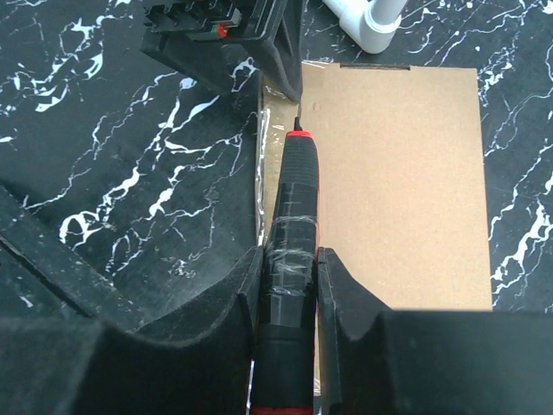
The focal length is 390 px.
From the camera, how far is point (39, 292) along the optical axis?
1.169 ft

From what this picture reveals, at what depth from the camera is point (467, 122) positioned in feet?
1.142

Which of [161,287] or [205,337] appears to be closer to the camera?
[205,337]

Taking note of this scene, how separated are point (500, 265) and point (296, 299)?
31.6 centimetres

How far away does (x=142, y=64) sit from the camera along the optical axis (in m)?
0.376

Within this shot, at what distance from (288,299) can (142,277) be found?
264 millimetres

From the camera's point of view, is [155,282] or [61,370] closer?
[61,370]

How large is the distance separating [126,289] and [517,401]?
0.363 m

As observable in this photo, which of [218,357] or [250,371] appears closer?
[218,357]

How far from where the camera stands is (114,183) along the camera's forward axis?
1.193 ft

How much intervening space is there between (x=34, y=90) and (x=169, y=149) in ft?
0.441

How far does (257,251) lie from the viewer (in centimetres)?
13.8

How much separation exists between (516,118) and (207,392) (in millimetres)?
420

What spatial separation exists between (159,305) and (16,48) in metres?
0.272

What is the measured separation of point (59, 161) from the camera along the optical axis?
0.366 m

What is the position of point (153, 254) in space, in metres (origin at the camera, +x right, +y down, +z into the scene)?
(-0.109, 0.042, 0.357)

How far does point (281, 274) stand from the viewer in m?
0.127

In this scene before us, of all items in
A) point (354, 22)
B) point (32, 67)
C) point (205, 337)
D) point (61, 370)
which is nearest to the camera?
point (61, 370)

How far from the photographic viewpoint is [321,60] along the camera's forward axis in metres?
0.379

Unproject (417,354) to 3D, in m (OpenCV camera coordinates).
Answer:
(0.013, 0.013, 0.034)

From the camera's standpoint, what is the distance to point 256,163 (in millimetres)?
355

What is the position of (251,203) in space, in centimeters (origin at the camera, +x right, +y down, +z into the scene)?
(-2.2, -0.4, 36.3)

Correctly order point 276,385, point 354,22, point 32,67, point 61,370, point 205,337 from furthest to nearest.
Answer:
point 32,67
point 354,22
point 276,385
point 205,337
point 61,370
